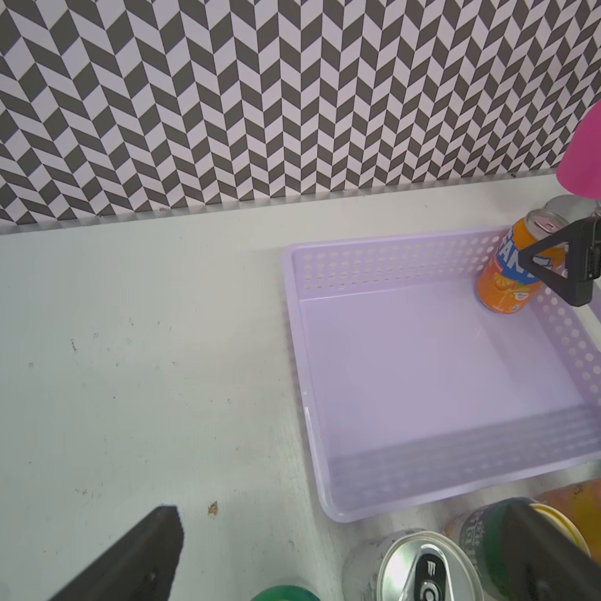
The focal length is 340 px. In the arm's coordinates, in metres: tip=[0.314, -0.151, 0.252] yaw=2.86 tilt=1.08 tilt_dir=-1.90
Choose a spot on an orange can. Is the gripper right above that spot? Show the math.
Orange can: pixel (507, 275)
Going straight down, the gripper lands at: (299, 554)
Error right in the image ≈ 0.233 m
Error up in the image ≈ 0.256 m
Image right, in the arm's axes = (cos(yaw), sin(yaw)) = (cos(2.86), sin(2.86)) = (-0.961, 0.278)
Image up, in the arm's axes = (-sin(yaw), cos(yaw)) = (-0.278, -0.961)
Move = error right × image right + error up × image up = 0.233 × (-0.961, 0.278) + 0.256 × (-0.278, -0.961) = (-0.295, -0.181) m
New position = tip + move = (0.314, -0.151) + (-0.295, -0.181) = (0.019, -0.332) m
Distance to move = √((-0.295)² + (-0.181)²) = 0.346 m
Lined up (within 0.02 m)? 0.346 ≥ 0.02, so no
